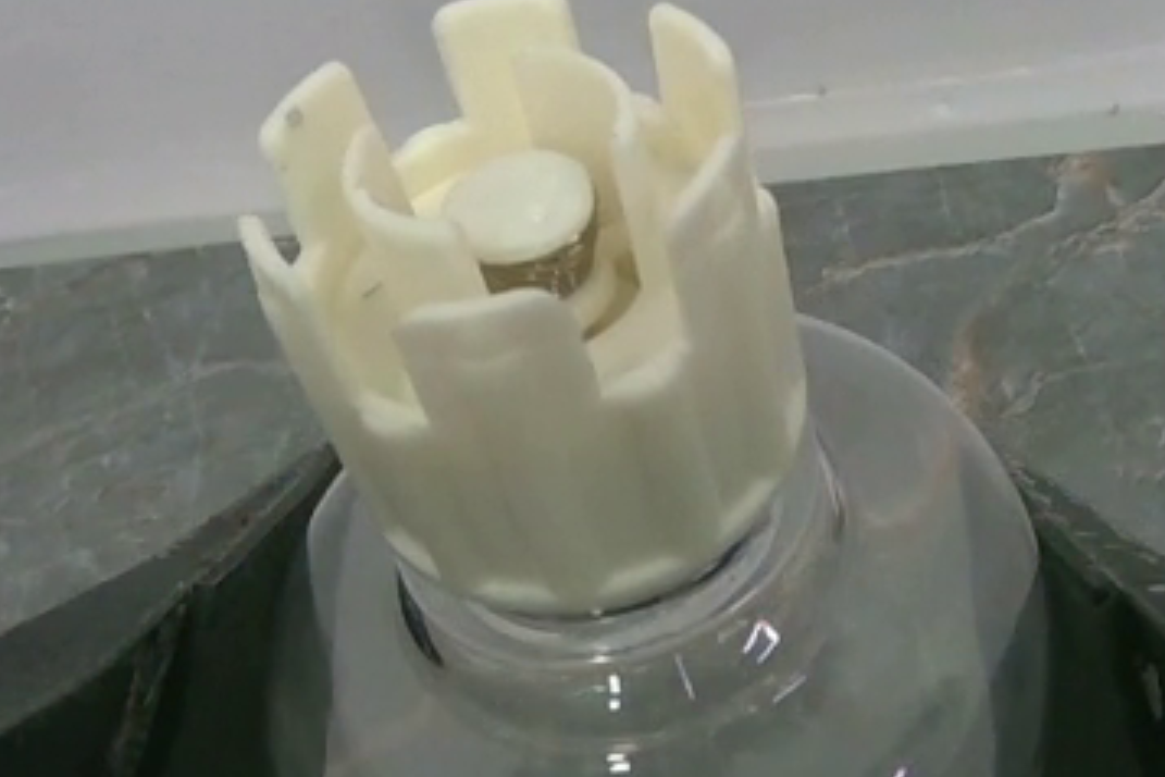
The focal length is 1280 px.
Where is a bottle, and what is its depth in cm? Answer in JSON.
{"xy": [654, 729], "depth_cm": 8.6}
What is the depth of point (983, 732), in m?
0.09
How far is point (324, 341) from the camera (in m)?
0.07
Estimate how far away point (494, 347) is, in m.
0.07
